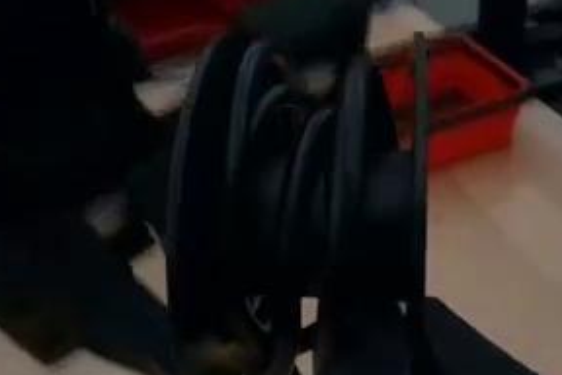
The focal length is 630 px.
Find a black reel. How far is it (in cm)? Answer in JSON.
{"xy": [309, 237], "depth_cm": 11.0}
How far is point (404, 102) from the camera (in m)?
0.545
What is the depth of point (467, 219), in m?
0.455
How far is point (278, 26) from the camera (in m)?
0.170
